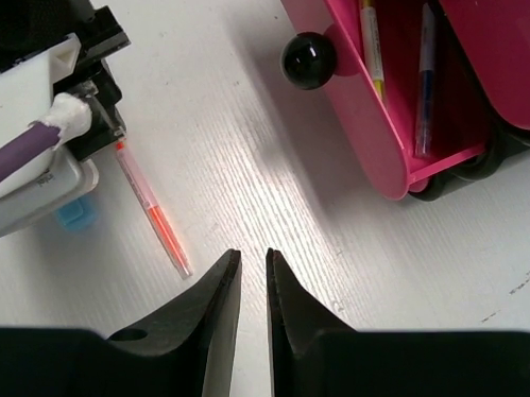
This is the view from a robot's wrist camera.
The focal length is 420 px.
Moving straight along its axis, the tool tip reaches the level of the yellow stick located at (x=370, y=28) after 0.16 metres.
With respect to the gripper tips, the lateral displacement of the yellow stick located at (x=370, y=28) is 0.07 metres to the right.
Compared with the jaws, the bluish stick located at (x=425, y=81) is off to the right.
